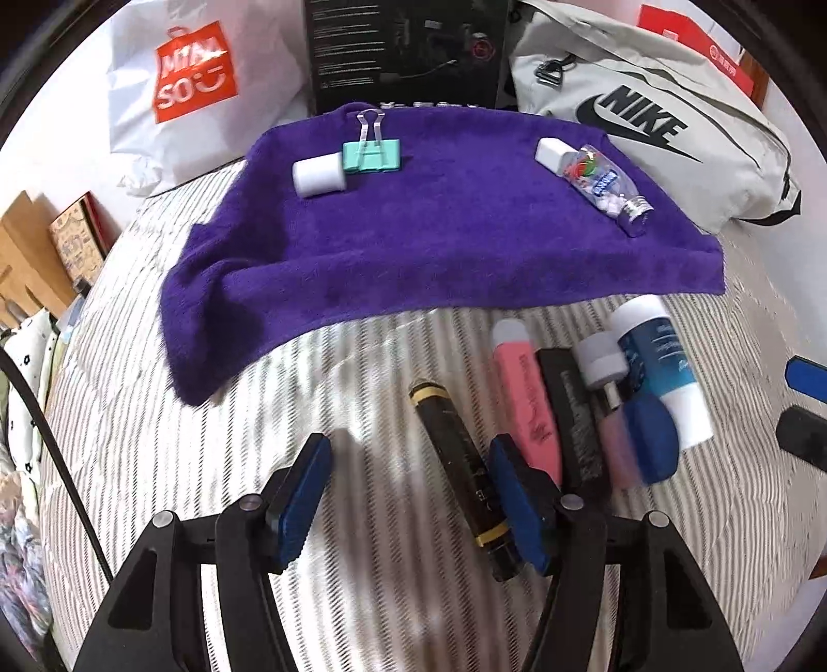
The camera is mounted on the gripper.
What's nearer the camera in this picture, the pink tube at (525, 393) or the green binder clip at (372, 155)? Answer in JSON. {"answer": "pink tube"}
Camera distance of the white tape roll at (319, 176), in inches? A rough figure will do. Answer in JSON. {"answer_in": 7}
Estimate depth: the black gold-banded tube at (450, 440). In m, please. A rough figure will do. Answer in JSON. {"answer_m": 0.11}
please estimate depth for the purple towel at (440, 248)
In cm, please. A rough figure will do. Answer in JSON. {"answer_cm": 13}
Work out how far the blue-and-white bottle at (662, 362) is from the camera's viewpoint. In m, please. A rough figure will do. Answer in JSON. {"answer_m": 0.11}
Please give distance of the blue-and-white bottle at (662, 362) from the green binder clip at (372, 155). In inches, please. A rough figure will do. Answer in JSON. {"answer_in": 9}
